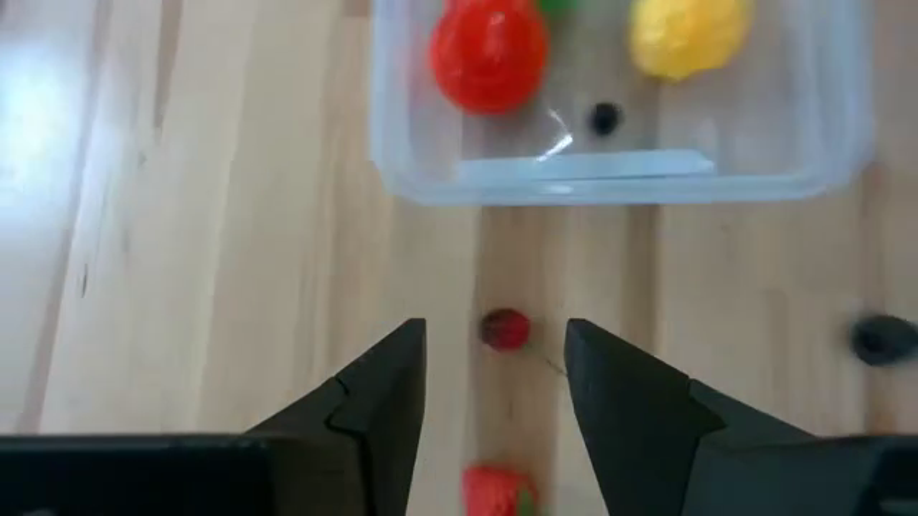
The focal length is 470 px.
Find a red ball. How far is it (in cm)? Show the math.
Location: (489, 43)
Edges: (429, 57), (545, 57)
Apparent span = 545 - 429 = 116 px
True span: about 5.2 cm
Depth = focal length * true span / apparent span = 470 * 5.2 / 116 = 21.1 cm
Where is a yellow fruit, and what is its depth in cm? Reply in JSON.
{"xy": [686, 30], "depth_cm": 20.0}
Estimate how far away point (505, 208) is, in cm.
23.8
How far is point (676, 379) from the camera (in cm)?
7.5
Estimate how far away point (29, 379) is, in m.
0.250
